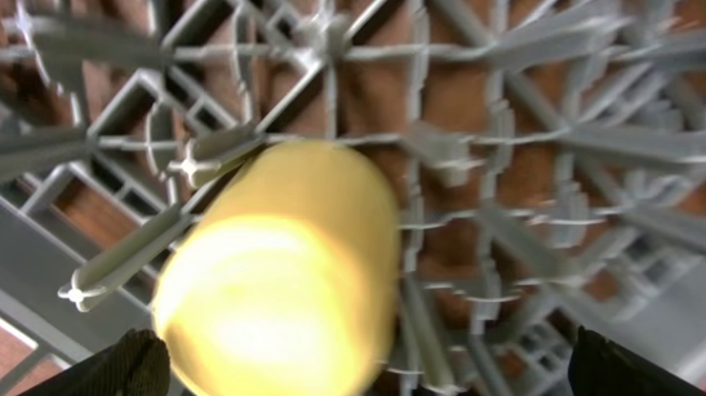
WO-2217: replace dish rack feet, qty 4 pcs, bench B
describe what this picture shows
A close-up of a yellow, rounded cup-like object sitting among the prongs of a grey plastic rack, with a brown surface visible through the grid and dark gripper tips at the bottom corners.
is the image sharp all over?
No, much of it is blurry, especially toward the right side.
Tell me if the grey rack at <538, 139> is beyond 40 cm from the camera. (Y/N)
N
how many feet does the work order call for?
It calls for 4 pcs.
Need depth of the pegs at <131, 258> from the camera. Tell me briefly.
The pegs at <131, 258> lies at roughly 14.6 cm from the camera.
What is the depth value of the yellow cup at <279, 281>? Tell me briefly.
From where the picture was taken, the yellow cup at <279, 281> is about 9.6 cm away.
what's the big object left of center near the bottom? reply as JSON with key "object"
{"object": "yellow cup-like object"}
